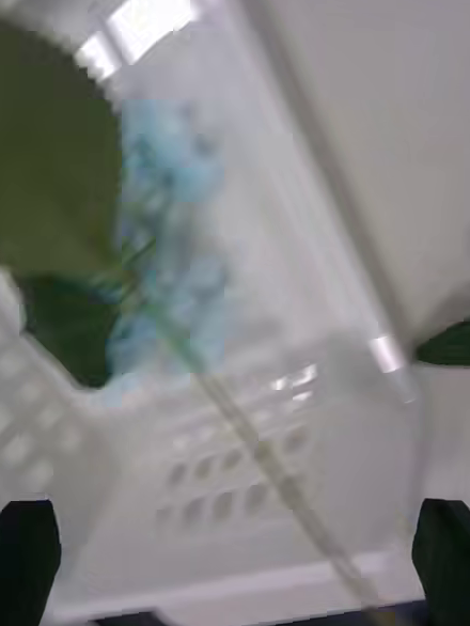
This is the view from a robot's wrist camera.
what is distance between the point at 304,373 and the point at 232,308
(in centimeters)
Approx. 7.0 cm.
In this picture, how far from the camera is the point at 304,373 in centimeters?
Approx. 29.7 cm.
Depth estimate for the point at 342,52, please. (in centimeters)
Approx. 21.9 cm.
